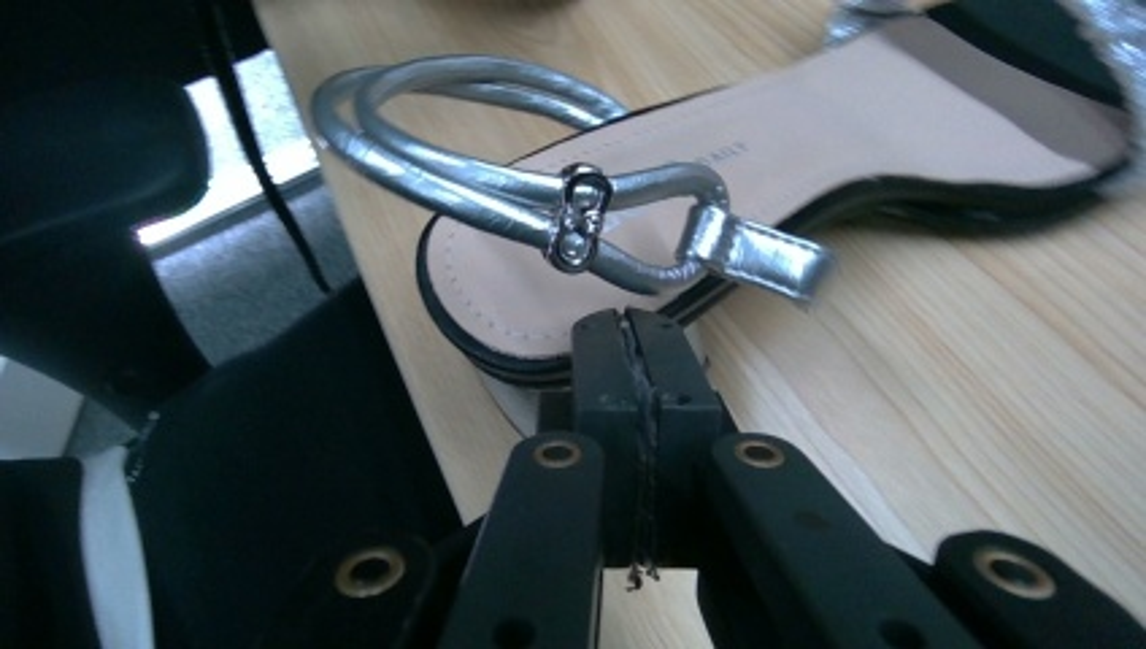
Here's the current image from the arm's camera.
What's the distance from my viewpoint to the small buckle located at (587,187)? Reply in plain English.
The distance from the camera to the small buckle located at (587,187) is 89 mm.
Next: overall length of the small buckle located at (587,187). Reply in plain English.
In real life, the small buckle located at (587,187) is about 16 mm long.
